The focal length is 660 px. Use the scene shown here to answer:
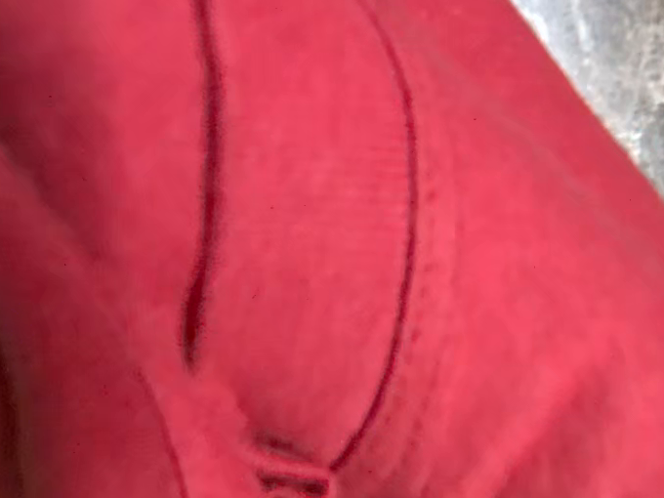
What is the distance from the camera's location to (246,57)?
65 mm

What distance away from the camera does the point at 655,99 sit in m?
0.185

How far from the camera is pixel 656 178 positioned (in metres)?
0.185

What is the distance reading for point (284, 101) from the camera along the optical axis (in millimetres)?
68

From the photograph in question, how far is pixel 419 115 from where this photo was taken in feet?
0.249

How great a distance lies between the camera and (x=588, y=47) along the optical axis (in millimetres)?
184

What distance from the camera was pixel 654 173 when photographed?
185 mm

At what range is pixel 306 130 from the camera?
0.069 metres

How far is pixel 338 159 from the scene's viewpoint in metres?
0.071
